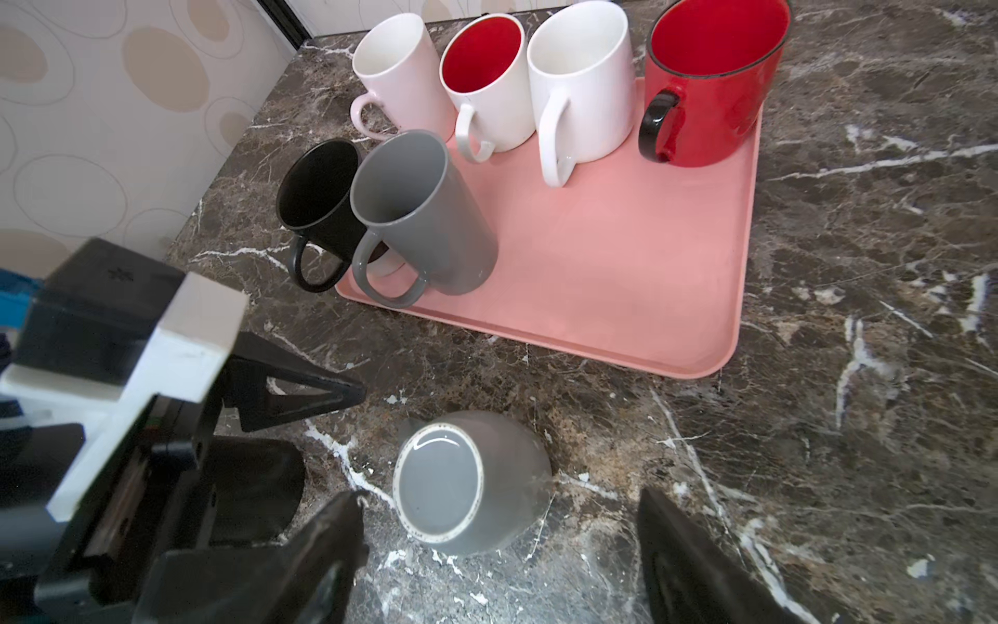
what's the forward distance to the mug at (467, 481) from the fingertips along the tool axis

5.7 centimeters

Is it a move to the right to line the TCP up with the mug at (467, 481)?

no

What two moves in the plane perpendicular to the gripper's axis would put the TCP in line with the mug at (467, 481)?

left: 1.4 centimeters; down: 6.2 centimeters

